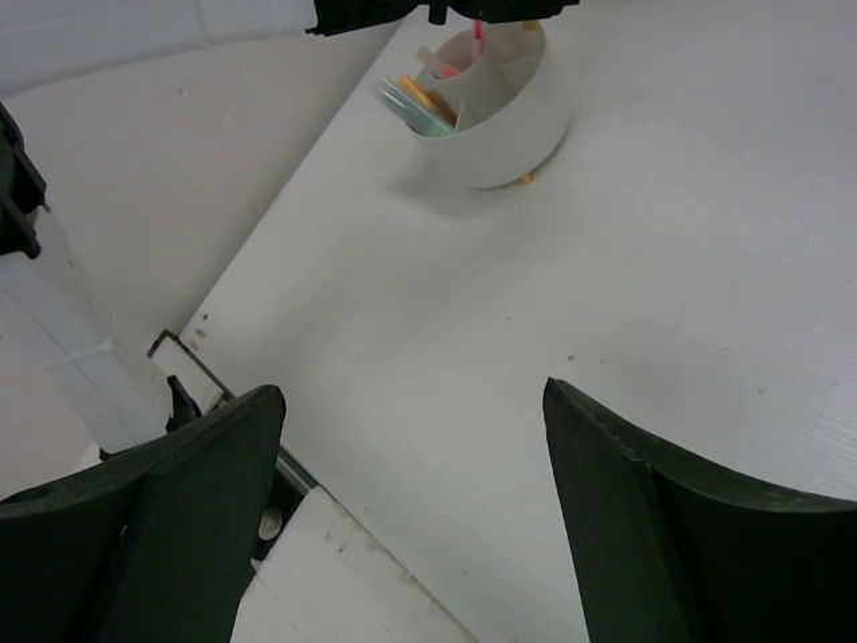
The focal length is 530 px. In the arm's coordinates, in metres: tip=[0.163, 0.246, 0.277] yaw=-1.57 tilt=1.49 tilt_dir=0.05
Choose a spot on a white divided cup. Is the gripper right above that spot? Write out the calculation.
White divided cup: at (486, 154)
Going straight down, the gripper lands at: (635, 550)
Gap right in the picture ≈ -0.041 m
Gap up in the picture ≈ 0.325 m
Picture right, in the arm's axes = (cos(yaw), sin(yaw)) = (cos(-1.57), sin(-1.57)) = (0.001, -1.000)
Picture up, in the arm's axes = (-sin(yaw), cos(yaw)) = (1.000, 0.001)
Move = gap right * picture right + gap up * picture up = -0.041 * (0.001, -1.000) + 0.325 * (1.000, 0.001) = (0.325, 0.041) m
Goal = tip + move = (0.163, 0.246) + (0.325, 0.041) = (0.488, 0.287) m
Distance to move = sqrt(0.325^2 + 0.041^2) = 0.328 m
Lined up (within 0.02 m)? 0.328 >= 0.02, so no
